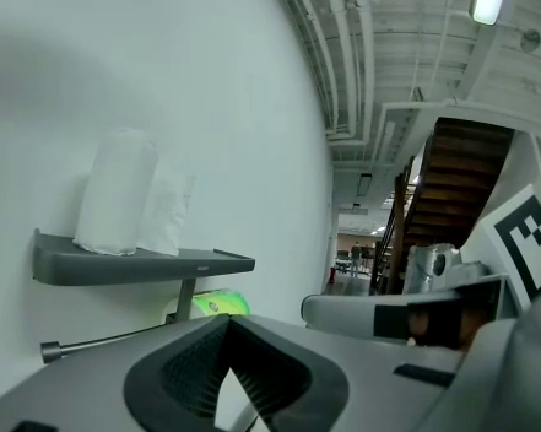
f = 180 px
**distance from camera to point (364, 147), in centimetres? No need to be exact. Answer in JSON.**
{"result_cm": 276}

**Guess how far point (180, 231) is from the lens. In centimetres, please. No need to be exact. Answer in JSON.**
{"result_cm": 20}

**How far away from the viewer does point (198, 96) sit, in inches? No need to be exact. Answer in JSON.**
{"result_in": 11}

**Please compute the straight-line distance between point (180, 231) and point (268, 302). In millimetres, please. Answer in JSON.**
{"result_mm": 544}

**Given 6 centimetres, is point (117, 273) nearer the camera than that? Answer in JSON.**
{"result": false}

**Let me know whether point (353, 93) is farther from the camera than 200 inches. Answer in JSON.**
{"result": false}

